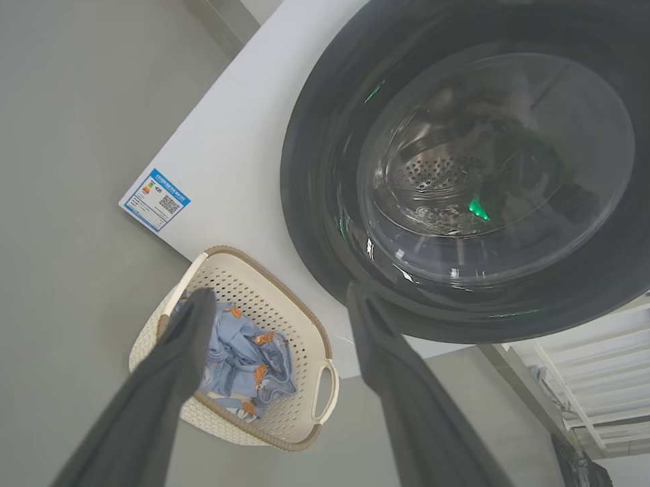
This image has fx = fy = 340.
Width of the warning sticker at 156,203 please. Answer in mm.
about 63mm
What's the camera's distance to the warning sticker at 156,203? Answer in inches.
about 19.4in
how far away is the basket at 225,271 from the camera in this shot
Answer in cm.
about 52.3cm
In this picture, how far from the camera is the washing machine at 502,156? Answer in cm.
about 40.5cm
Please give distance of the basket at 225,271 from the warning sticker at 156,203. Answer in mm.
about 144mm
